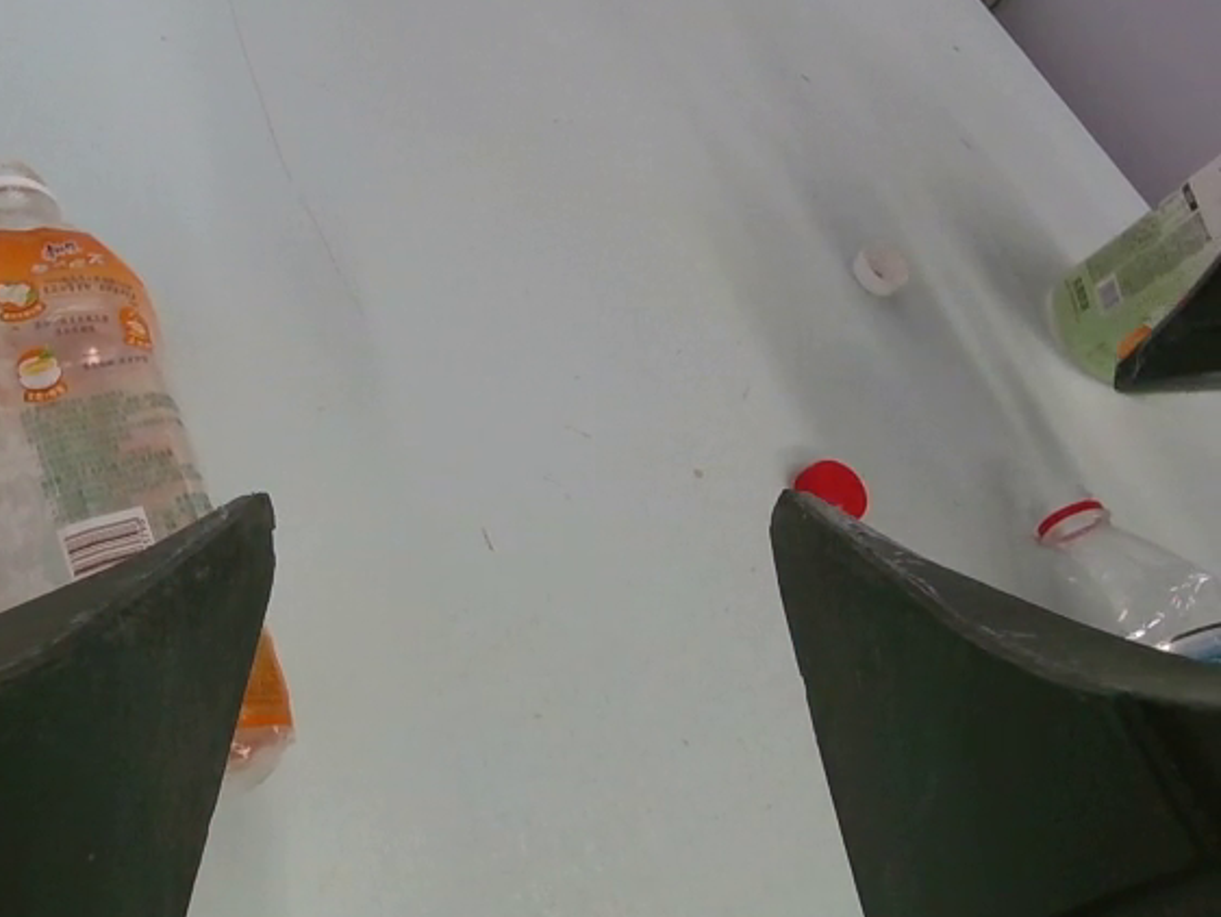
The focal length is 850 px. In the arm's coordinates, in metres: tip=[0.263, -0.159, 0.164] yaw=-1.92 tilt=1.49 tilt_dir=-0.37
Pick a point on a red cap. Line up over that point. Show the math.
Red cap: at (833, 481)
Spot straight below the gripper: (369, 736)
Error right in the picture ~ 0.194 m
Error up in the picture ~ 0.124 m
Picture right, in the arm's axes = (cos(yaw), sin(yaw)) = (cos(-1.92), sin(-1.92)) = (-0.342, -0.940)
Picture up, in the arm's axes = (-sin(yaw), cos(yaw)) = (0.940, -0.342)
Move = error right * picture right + error up * picture up = 0.194 * (-0.342, -0.940) + 0.124 * (0.940, -0.342) = (0.050, -0.225) m
Target = tip + move = (0.263, -0.159) + (0.050, -0.225) = (0.313, -0.384) m
Length of the move = sqrt(0.050**2 + (-0.225)**2) = 0.230 m
Lined up before the move (within 0.02 m)? 0.230 >= 0.02, so no
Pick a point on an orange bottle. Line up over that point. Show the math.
Orange bottle: at (74, 474)
Spot straight below the gripper: (369, 736)
Error right in the picture ~ -0.095 m
Error up in the picture ~ 0.046 m
Picture right, in the arm's axes = (cos(yaw), sin(yaw)) = (cos(-1.92), sin(-1.92)) = (-0.342, -0.940)
Picture up, in the arm's axes = (-sin(yaw), cos(yaw)) = (0.940, -0.342)
Move = error right * picture right + error up * picture up = -0.095 * (-0.342, -0.940) + 0.046 * (0.940, -0.342) = (0.076, 0.074) m
Target = tip + move = (0.263, -0.159) + (0.076, 0.074) = (0.339, -0.085) m
Length of the move = sqrt(0.076**2 + 0.074**2) = 0.106 m
Lined up before the move (within 0.02 m)? 0.106 >= 0.02, so no
